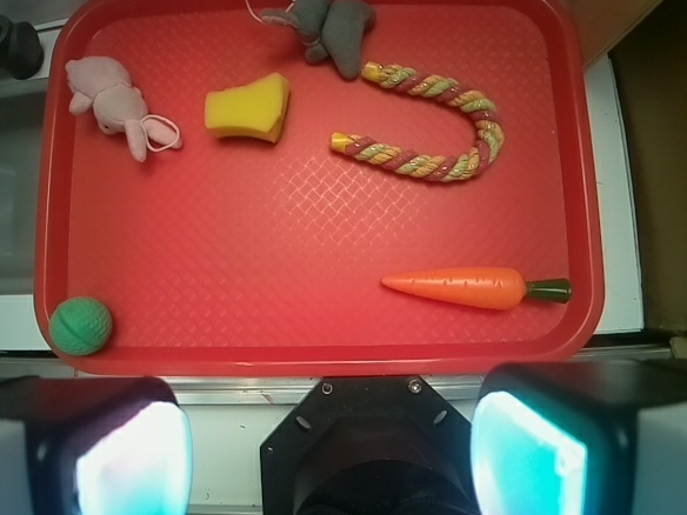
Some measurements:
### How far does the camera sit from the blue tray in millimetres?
not found

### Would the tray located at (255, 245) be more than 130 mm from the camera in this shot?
yes

